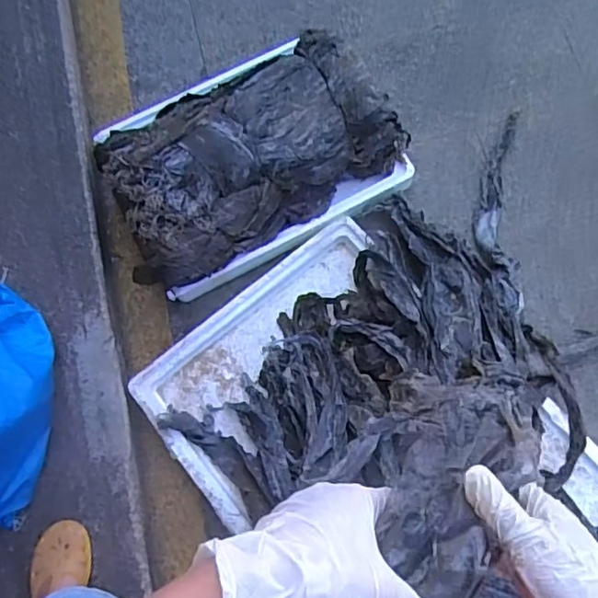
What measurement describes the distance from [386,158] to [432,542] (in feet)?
3.482

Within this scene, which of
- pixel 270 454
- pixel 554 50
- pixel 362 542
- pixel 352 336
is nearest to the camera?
pixel 362 542

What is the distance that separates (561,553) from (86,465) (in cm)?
94.9

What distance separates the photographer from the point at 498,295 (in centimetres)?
123.9

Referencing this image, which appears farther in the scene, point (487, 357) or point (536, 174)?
point (536, 174)

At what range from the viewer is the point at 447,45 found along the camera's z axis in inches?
57.31

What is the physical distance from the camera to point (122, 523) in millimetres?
1072

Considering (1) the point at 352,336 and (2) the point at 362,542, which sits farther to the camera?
(1) the point at 352,336

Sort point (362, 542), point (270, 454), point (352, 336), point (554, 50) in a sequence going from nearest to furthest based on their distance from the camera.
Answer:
point (362, 542) < point (270, 454) < point (352, 336) < point (554, 50)

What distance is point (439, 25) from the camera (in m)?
1.473

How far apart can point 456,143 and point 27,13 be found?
103.0cm

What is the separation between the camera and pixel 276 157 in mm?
1191

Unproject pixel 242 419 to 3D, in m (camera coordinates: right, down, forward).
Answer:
(-0.114, 0.243, 1.184)

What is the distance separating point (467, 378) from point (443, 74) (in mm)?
766

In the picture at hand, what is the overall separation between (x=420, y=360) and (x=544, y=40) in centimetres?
89.3

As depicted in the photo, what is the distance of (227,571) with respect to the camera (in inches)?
10.89

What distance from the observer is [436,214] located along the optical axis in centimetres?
133.2

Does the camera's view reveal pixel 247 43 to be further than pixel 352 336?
Yes

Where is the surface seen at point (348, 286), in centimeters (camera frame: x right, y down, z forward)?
(10.7, -2.7, 128.0)

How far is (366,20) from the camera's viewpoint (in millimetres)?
1482

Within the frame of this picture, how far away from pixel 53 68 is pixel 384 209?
2.623ft

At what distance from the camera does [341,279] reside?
128.5cm

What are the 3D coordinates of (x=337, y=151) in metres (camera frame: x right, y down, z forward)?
(0.081, -0.311, 1.241)
